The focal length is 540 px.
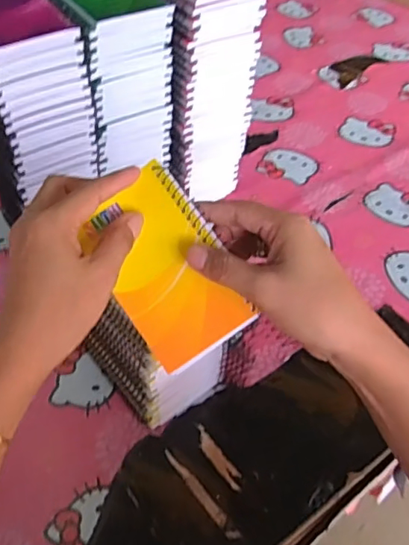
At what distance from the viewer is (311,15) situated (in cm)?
115.1

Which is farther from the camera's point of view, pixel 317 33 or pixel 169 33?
pixel 317 33

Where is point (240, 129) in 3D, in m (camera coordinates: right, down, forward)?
(0.043, -0.176, 0.664)

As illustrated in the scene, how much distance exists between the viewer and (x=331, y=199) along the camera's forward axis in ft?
2.488

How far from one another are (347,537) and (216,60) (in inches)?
47.75

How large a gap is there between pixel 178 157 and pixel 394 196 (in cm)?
31.7

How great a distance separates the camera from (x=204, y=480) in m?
0.499

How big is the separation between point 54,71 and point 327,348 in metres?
0.340

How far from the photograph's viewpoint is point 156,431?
20.56 inches

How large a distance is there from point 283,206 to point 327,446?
1.119ft

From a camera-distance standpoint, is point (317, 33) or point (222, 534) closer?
point (222, 534)

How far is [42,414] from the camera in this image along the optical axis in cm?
52.7

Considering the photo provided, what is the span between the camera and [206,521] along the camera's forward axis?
0.475 metres

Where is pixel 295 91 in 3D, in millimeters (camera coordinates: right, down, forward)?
(156, -315, 946)

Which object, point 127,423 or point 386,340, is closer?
point 386,340

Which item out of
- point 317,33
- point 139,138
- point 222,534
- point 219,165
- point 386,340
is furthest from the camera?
point 317,33

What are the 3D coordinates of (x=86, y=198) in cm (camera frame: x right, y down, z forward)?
(-7.6, -4.7, 33.8)

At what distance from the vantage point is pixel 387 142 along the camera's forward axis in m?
0.858

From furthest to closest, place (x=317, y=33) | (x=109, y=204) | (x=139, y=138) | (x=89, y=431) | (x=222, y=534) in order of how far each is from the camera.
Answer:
(x=317, y=33) > (x=139, y=138) > (x=89, y=431) > (x=222, y=534) > (x=109, y=204)

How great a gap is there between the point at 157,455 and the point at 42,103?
34.8 centimetres

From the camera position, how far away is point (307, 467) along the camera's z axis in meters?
0.509

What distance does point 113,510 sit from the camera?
476mm

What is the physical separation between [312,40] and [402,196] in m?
0.466
